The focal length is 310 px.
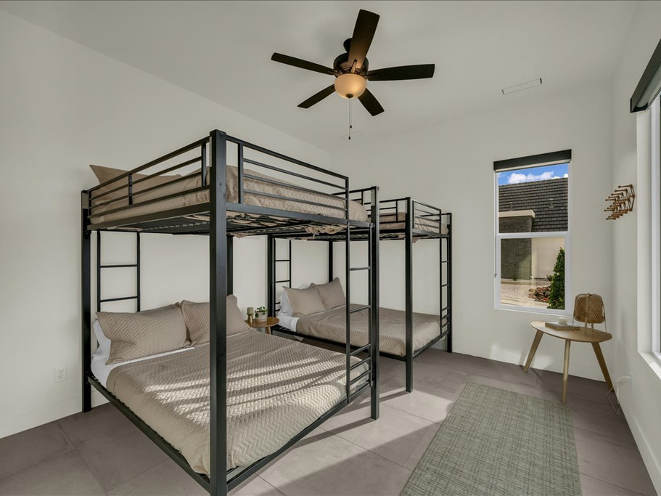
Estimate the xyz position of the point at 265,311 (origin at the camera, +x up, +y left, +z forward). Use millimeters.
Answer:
(-773, 793, 3675)

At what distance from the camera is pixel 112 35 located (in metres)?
2.37

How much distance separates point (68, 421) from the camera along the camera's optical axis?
91.9 inches

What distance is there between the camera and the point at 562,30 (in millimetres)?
2386

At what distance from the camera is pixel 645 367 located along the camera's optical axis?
196 cm

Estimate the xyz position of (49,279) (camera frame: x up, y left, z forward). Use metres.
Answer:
(-0.25, 2.20, 2.34)

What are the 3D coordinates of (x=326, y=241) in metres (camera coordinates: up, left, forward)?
(0.10, 0.07, 4.84)

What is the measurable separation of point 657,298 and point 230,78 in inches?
149

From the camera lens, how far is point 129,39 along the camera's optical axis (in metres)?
2.42

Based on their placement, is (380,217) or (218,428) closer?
(218,428)

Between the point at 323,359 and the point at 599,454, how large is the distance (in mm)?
1921

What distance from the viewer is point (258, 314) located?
3.67 meters

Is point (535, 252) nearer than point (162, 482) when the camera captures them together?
No

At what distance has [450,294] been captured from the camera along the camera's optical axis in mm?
4004

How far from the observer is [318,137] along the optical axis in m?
4.58

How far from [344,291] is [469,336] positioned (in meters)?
1.91

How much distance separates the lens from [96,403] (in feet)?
8.42

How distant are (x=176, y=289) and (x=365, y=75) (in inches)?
105

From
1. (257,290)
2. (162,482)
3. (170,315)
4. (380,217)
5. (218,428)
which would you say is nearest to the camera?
(218,428)

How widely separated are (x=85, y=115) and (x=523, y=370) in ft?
16.1

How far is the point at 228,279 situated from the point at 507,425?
2966 mm

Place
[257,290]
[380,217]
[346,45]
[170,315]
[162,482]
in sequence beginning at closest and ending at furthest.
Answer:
[162,482] < [346,45] < [170,315] < [380,217] < [257,290]

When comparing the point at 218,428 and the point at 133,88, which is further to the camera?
the point at 133,88
